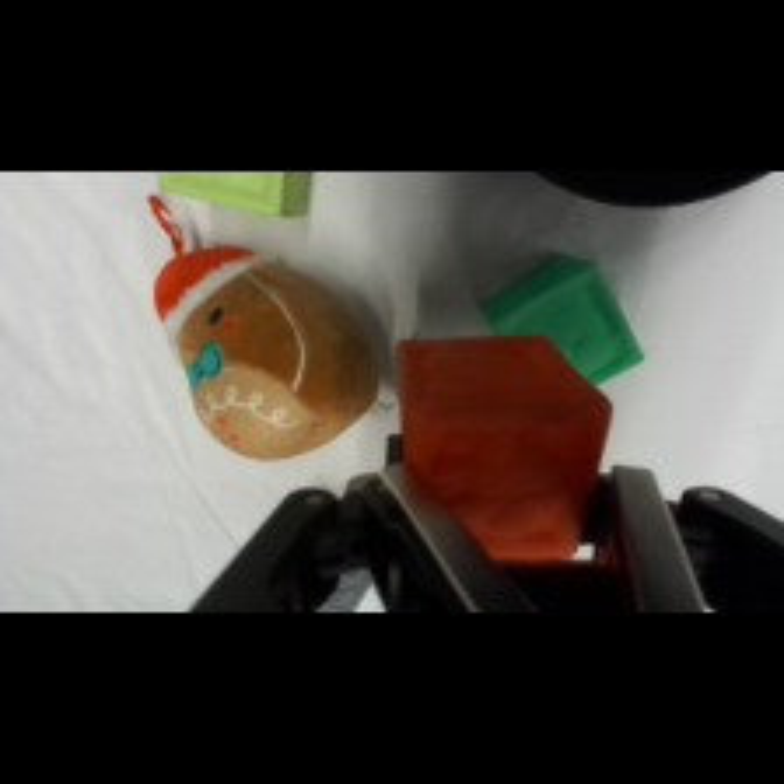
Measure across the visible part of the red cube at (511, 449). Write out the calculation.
Real size ≈ 5.2 cm
Edges: (406, 453), (602, 447)
Size in the image = √((602 − 406)² + (453 − 447)²) = 196 px
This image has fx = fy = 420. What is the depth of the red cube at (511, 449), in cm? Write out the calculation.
Depth = focal length × real size ÷ size in the image = 420 × 5.2 ÷ 196 = 11.1 cm
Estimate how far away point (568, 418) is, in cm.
11.0
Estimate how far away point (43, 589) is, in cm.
35.2
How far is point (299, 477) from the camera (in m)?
0.299
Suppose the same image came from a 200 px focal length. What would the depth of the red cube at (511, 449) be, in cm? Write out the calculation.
Depth = focal length × real size ÷ size in the image = 200 × 5.2 ÷ 196 = 5.3 cm
